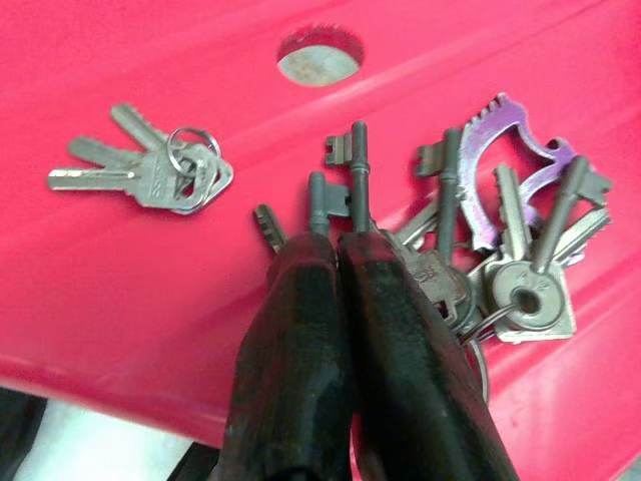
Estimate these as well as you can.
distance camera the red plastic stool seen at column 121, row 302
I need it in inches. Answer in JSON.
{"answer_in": 4.3}
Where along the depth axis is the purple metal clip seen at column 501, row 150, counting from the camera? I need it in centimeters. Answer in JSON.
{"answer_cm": 13.8}
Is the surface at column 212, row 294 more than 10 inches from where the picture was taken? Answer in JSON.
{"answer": false}
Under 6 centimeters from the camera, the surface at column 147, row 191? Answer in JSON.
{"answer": false}
